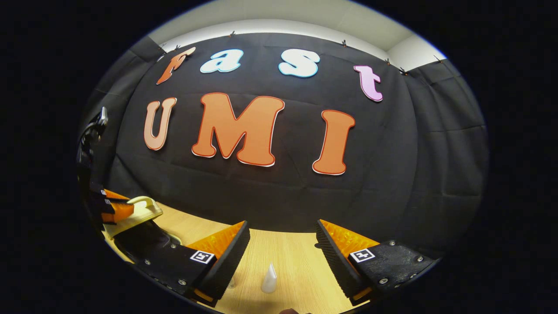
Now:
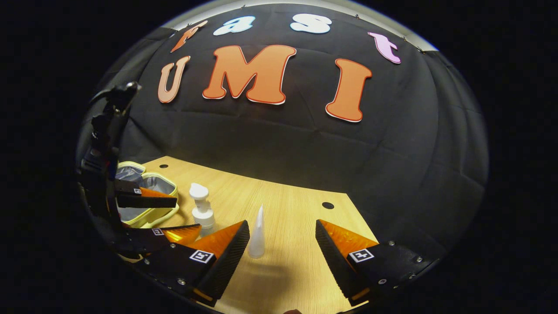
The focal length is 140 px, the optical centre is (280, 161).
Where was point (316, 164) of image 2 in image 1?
[305, 214]
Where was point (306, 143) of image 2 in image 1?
[295, 198]
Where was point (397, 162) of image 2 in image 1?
[379, 198]
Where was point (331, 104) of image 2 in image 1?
[318, 161]
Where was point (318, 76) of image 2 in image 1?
[305, 134]
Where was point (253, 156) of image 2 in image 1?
[245, 211]
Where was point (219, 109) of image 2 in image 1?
[209, 167]
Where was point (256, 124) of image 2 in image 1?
[247, 183]
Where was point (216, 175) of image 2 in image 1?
[212, 227]
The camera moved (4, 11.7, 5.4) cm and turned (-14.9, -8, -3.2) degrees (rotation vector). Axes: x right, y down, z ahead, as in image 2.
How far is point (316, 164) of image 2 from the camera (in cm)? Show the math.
Same point in image 1: (305, 214)
Lens distortion: too large to triangulate
Depth ≈ 60.6 cm
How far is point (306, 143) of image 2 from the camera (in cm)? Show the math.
Same point in image 1: (295, 198)
Lens distortion: too large to triangulate
Depth ≈ 56.9 cm
